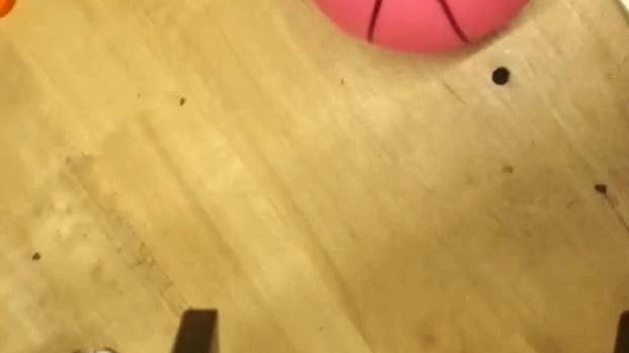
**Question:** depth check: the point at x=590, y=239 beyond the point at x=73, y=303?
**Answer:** no

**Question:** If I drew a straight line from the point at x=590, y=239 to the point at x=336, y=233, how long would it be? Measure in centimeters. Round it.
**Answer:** 14 cm

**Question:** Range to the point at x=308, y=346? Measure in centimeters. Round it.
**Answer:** 44 cm

